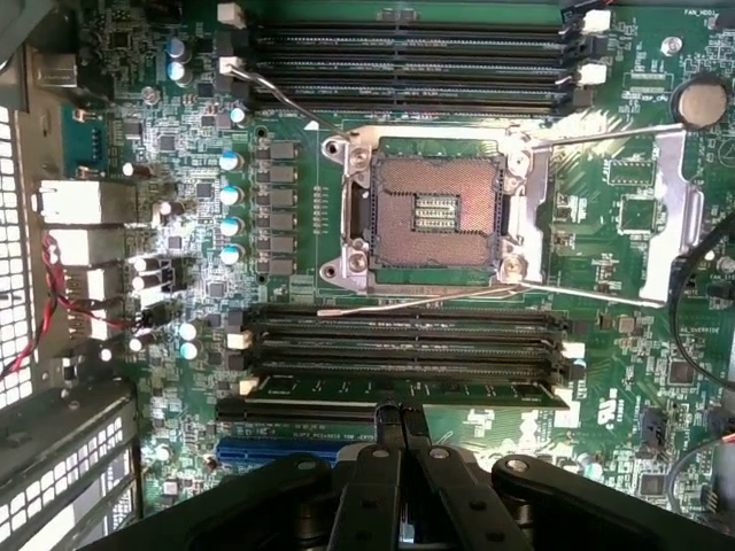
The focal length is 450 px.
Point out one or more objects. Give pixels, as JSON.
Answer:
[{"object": "ram", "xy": [408, 390]}]

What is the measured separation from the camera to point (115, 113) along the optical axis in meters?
0.203

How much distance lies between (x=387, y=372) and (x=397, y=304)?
0.112 feet

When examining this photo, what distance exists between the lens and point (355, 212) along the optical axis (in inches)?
8.05

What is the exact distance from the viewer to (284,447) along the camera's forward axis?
8.53 inches

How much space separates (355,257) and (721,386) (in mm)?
167

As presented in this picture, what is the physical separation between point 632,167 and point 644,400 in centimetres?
11.0

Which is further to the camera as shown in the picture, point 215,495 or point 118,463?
point 118,463

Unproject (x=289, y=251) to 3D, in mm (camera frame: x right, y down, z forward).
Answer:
(-34, -13, 203)

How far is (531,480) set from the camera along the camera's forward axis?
9.5cm

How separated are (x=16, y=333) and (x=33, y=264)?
0.027m

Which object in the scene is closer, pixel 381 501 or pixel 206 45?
pixel 381 501

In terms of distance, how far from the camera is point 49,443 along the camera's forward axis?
16.6 cm

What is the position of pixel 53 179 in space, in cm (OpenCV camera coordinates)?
(-13.0, -4.2, 18.6)

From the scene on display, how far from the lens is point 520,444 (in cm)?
21.9

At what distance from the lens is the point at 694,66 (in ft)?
0.631

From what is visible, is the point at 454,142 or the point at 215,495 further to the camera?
the point at 454,142

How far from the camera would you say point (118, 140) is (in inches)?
8.04
